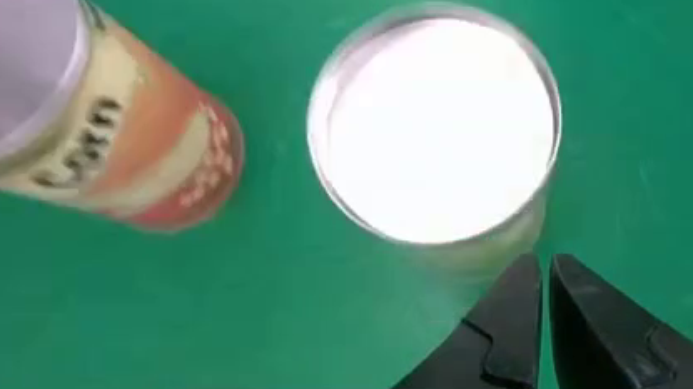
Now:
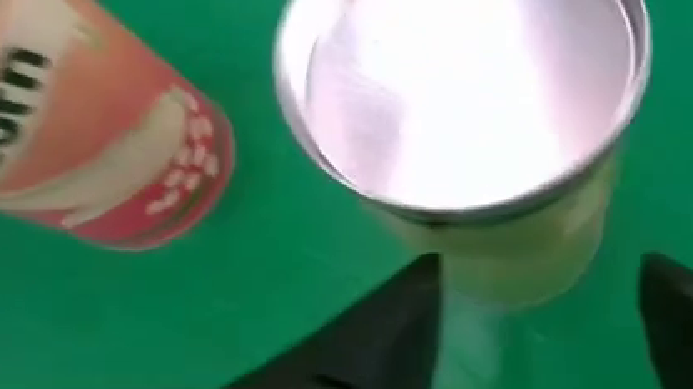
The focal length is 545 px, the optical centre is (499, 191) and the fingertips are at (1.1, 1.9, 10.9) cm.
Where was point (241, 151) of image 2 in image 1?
[248, 146]
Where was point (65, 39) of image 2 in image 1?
[130, 85]
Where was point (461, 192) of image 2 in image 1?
[439, 229]
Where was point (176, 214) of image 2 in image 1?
[201, 203]
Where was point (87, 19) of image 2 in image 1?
[142, 63]
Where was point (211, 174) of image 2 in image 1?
[228, 171]
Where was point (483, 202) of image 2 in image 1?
[453, 236]
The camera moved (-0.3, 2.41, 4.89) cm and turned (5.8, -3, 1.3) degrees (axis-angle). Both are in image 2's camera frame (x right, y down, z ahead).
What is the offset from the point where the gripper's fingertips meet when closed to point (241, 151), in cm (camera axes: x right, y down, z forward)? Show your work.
Match in image 1: (248, 146)
Lens distortion: small
Without the rotation = (248, 146) rotated by (-5.8, 3, -1.3) degrees = (282, 207)
Disparity in y = 207 − 151 = 56 px
Pixels from centre = 207 − 191 = 16 px
Depth = (focal length × move down − pixels from centre × move ahead) / disparity = (545 × 2.41 − 16 × 4.89) / 56 = (1313.45 − 78.24) / 56 = 1235.21 / 56 = 22.1 cm
Right of the camera = (x − centre x) × depth / focal length = (241 − 499) × 22.1 / 545 = -10.5 cm
Down from the camera = (y − centre y) × depth / focal length = (151 − 191) × 22.1 / 545 = -1.6 cm
From the fingertips = (right, down, depth) − fingertips = (-10.5, -1.6, 22.1) − (1.1, 1.9, 10.9) = (-11.6, -3.5, 11.2) cm
Between the fingers? no
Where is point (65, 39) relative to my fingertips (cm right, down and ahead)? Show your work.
Match in image 1: (130, 85)
Lens distortion: small
Without the rotation = (130, 85) rotated by (-5.8, 3, -1.3) degrees = (173, 152)
Disparity in y = 152 − 39 = 113 px
Pixels from centre = 152 − 191 = -39 px
Depth = (focal length × move down − pixels from centre × move ahead) / disparity = (545 × 2.41 − (-39) × 4.89) / 113 = (1313.45 − (-190.71)) / 113 = 1504.16 / 113 = 13.3 cm
Right of the camera ≈ -10.8 cm
Down from the camera ≈ -3.8 cm
From the fingertips = (right, down, depth) − fingertips = (-10.8, -3.8, 13.3) − (1.1, 1.9, 10.9) = (-11.9, -5.7, 2.4) cm
Between the fingers? no
